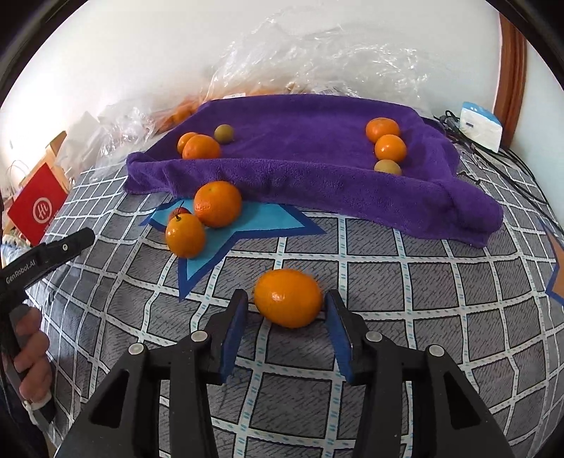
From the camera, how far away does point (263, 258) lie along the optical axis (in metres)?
0.15

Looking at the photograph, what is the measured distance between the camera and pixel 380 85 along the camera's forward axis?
0.30 meters

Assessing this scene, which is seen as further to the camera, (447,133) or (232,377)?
(447,133)

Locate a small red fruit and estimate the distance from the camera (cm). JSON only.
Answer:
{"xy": [185, 210], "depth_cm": 15.5}

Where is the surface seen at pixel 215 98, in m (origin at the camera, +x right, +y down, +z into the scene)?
(-0.140, -0.281, 0.348)

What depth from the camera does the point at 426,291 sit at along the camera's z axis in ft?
0.38

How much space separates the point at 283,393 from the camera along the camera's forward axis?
3.58 inches

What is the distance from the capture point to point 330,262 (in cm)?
13.9

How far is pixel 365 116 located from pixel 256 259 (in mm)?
259

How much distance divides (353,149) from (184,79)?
18.25 inches

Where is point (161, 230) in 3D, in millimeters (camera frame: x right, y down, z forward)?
(-114, -9, 176)

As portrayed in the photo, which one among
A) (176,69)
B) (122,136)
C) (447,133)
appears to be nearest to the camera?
(447,133)

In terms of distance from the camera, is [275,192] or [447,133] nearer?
[275,192]

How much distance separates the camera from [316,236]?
6.12 inches

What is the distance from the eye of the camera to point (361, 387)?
0.09 m

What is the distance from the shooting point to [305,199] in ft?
0.55

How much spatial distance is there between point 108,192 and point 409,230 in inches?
14.96

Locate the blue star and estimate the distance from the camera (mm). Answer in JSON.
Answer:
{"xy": [257, 220], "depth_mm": 171}

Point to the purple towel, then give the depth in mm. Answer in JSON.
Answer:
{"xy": [300, 165], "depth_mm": 149}

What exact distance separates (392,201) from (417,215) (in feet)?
0.07
